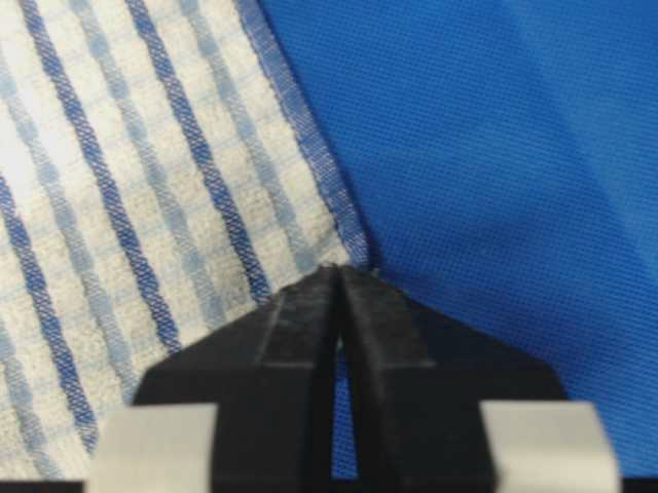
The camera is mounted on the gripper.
The vector from the surface at (414, 123) to the surface at (136, 352) has a length of 9.1 cm.
The direct distance between the surface at (411, 164) and the surface at (69, 368) works out to 9.6 cm.
The direct distance between the surface at (371, 147) and the surface at (120, 351) works out to 8.0 cm.
The z-distance from the camera to the surface at (120, 351) is 16.6 cm.
